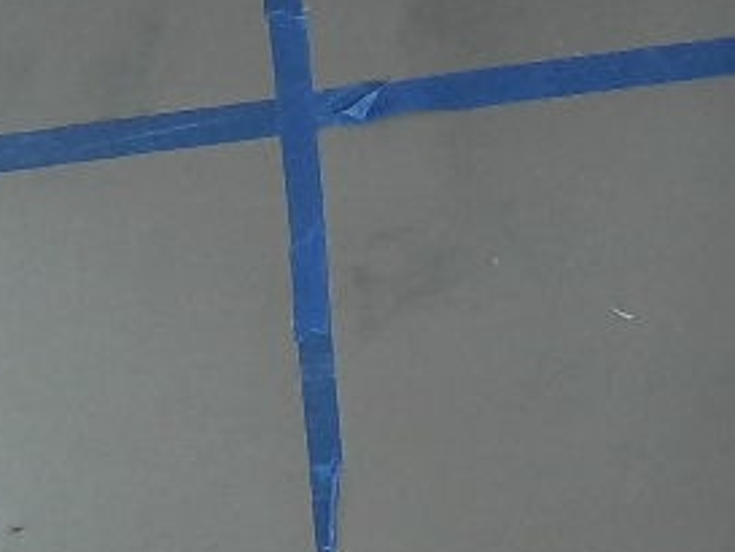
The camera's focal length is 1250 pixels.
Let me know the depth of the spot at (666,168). around 35.9 cm
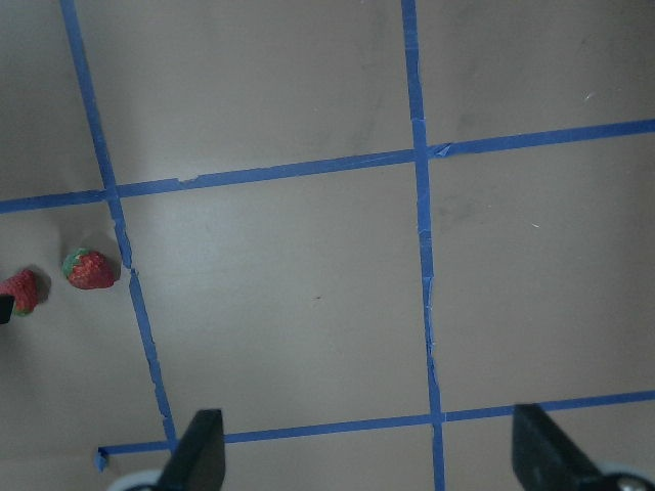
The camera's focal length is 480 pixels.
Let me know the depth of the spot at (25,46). around 34.1 cm
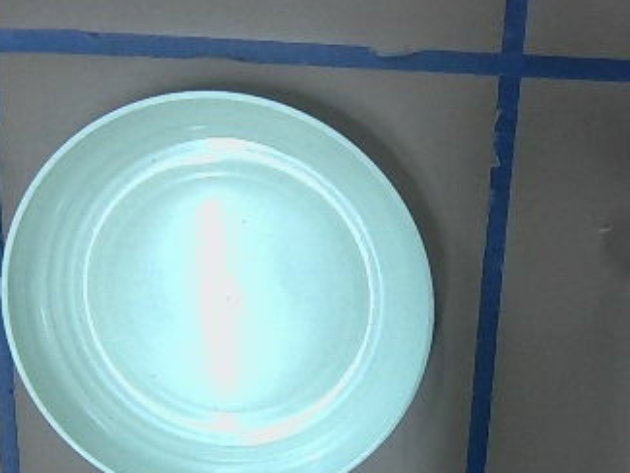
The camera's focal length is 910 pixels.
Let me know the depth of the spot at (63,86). around 42.8 cm
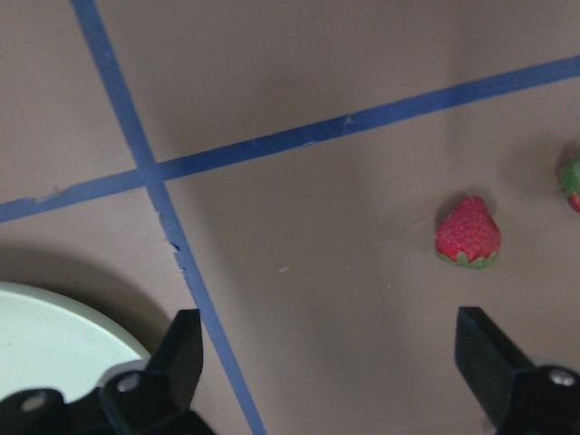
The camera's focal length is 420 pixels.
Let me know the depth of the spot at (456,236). around 20.7 cm
